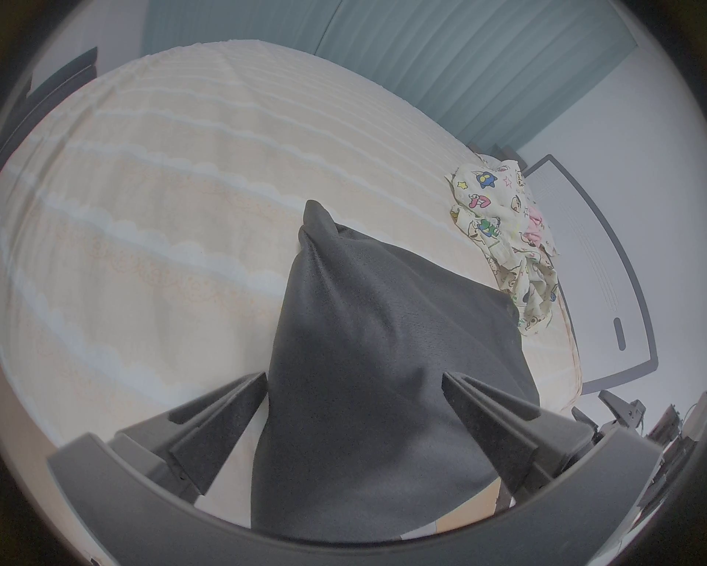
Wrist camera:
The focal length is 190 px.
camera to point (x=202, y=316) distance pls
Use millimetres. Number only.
89
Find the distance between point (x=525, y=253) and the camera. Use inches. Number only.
10.2
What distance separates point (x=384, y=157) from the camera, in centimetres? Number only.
26.6
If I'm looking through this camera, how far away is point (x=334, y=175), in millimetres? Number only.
191
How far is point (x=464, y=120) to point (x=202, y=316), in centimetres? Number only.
183.9
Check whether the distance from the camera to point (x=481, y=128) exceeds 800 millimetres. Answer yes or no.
yes
